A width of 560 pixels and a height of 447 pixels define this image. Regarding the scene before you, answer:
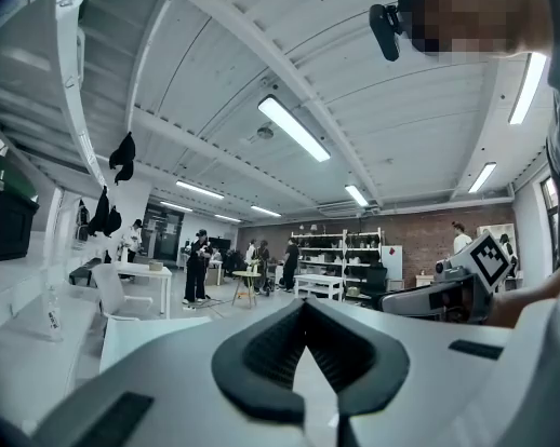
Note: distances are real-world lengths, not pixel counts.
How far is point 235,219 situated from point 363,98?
5.07m

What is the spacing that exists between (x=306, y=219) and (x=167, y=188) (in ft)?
15.47

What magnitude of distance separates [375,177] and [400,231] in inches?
76.02

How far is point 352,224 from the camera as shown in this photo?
466.7cm

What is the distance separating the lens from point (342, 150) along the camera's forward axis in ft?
6.94

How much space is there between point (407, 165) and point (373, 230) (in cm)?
230.2

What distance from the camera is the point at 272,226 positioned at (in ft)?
19.53

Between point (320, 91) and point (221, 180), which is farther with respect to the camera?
point (221, 180)

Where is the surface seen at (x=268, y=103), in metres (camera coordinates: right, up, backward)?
(-0.133, 1.138, -1.331)

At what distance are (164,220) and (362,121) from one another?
622.1 cm

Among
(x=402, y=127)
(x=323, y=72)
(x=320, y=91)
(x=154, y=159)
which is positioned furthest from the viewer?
(x=154, y=159)

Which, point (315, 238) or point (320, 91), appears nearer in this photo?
point (320, 91)

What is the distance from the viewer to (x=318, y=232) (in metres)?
5.21

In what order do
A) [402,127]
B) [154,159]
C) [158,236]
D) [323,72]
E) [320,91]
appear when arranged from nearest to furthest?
[323,72] → [320,91] → [402,127] → [154,159] → [158,236]

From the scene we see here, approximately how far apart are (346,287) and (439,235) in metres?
2.89

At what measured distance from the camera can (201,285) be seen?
328.6 cm

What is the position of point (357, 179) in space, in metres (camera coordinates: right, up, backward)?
(1.703, 0.973, -3.286)

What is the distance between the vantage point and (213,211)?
5.53 meters

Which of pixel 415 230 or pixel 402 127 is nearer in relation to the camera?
pixel 402 127

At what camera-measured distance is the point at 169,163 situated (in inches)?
132.53

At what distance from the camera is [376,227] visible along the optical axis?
4236 millimetres

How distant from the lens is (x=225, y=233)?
623.4 centimetres

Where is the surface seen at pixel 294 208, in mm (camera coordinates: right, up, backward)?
(475, 478, -5310)
